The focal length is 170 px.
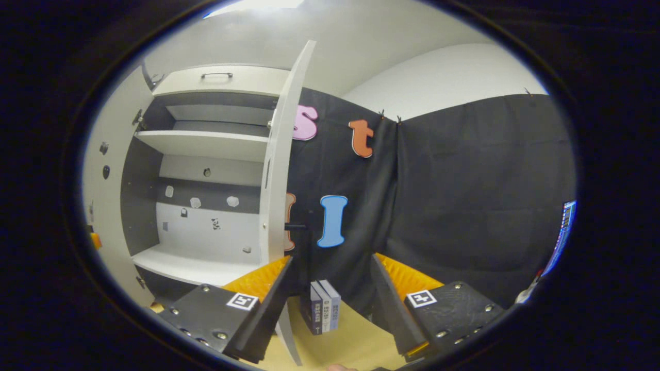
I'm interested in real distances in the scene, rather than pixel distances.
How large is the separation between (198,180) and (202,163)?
0.254 feet

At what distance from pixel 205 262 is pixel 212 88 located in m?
0.677

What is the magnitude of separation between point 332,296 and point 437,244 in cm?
48.8

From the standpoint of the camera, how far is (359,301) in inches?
29.62

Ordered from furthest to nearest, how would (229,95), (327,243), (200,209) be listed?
(327,243)
(200,209)
(229,95)

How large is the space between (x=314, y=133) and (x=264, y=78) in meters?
0.386

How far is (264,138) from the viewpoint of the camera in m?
0.397

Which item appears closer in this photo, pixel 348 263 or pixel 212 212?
pixel 212 212

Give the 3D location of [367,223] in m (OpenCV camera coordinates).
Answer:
(0.166, 0.179, 0.730)

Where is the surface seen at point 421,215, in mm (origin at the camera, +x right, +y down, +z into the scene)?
(409, 136, 671)

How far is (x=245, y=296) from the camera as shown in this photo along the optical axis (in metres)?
0.063

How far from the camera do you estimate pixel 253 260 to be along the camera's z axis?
0.569 metres

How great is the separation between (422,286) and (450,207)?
668mm

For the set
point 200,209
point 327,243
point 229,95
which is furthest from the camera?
point 327,243

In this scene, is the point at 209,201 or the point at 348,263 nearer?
the point at 209,201

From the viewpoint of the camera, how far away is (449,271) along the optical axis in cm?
48.3

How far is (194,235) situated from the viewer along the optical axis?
46.8 cm

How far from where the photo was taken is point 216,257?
498mm

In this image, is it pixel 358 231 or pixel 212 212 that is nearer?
pixel 212 212

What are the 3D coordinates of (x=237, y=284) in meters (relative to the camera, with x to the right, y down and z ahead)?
(-0.061, 0.070, 0.079)

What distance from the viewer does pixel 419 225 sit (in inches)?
26.07

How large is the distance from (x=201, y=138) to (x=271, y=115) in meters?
0.269

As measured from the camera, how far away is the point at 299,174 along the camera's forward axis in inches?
27.20
